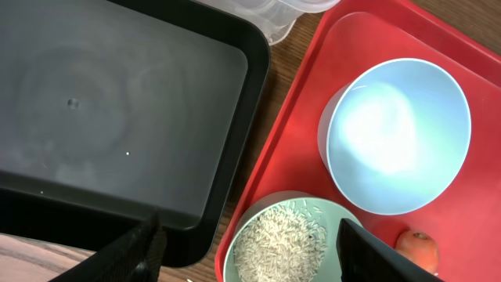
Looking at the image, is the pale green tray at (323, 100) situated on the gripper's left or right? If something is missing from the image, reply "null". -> null
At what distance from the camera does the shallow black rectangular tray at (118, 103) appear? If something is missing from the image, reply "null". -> 206 millimetres
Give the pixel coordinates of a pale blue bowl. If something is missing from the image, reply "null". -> (399, 133)
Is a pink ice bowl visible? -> No
